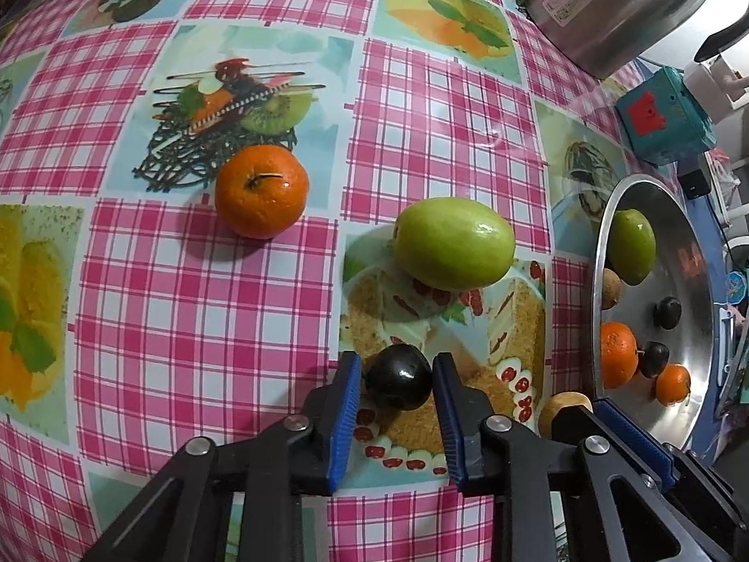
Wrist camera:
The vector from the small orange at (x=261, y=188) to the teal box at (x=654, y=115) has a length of 33.2cm.
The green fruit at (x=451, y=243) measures 5.0cm across.
